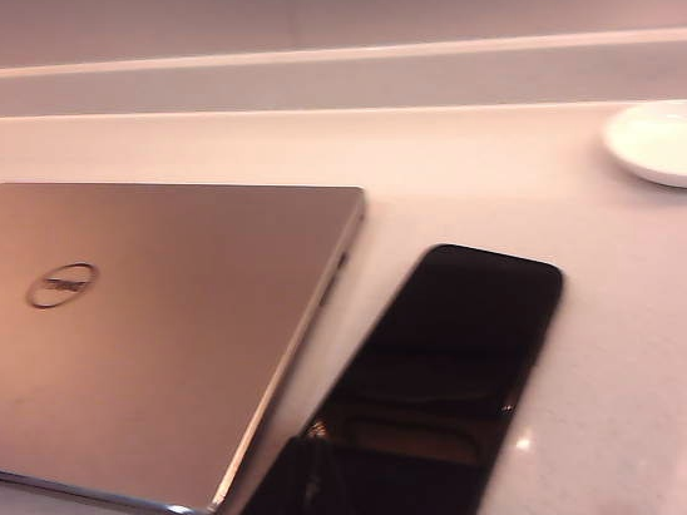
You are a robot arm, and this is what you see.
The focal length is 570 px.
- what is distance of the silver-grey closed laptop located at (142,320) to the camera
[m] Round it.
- 0.31 m
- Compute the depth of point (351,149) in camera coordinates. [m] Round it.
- 0.47 m
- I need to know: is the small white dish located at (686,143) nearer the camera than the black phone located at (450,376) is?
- No
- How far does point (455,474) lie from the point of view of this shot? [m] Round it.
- 0.22 m
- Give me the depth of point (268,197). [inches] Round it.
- 15 in
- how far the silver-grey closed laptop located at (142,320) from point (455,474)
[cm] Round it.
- 18 cm
